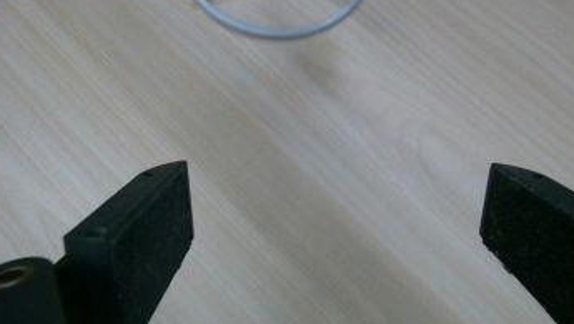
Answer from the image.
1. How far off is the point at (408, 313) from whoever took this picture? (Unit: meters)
about 0.20 m
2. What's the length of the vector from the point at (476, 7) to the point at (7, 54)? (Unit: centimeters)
about 32 cm
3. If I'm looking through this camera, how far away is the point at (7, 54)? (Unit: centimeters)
about 24 cm
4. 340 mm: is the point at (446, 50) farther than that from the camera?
no
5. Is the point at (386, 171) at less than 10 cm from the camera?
no
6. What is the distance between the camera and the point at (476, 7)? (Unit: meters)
about 0.25 m
